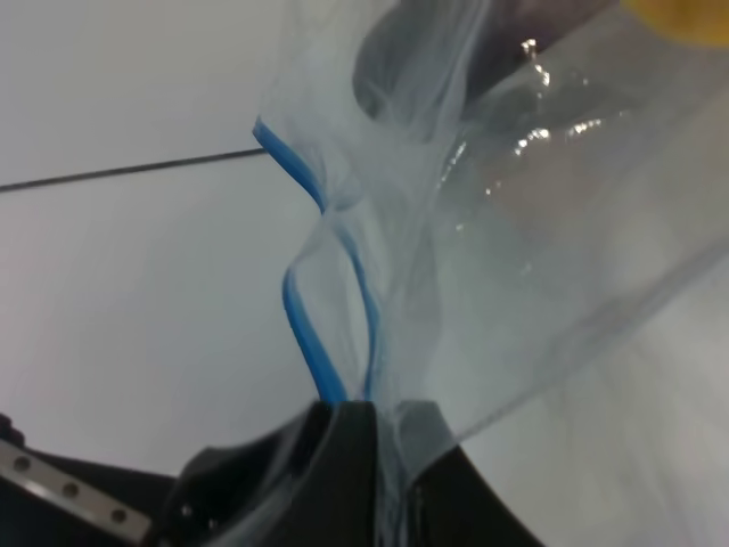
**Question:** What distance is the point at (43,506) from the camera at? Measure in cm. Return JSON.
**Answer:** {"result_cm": 9}

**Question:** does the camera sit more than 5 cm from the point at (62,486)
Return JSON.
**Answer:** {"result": true}

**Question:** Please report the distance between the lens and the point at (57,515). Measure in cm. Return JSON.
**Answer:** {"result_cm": 9}

